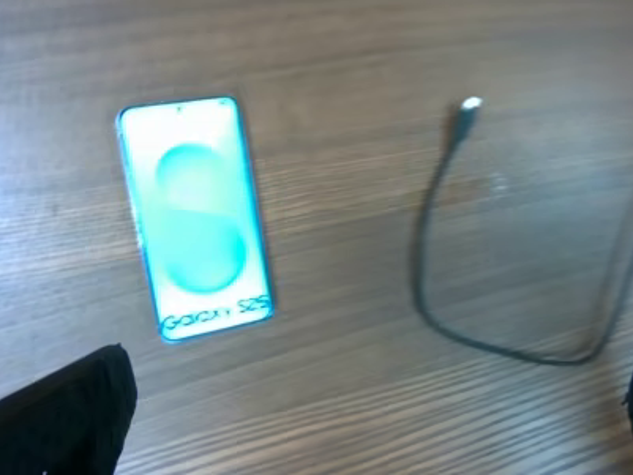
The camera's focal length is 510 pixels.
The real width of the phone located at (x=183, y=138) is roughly 0.072 m.
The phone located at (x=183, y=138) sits 0.311 m from the camera.
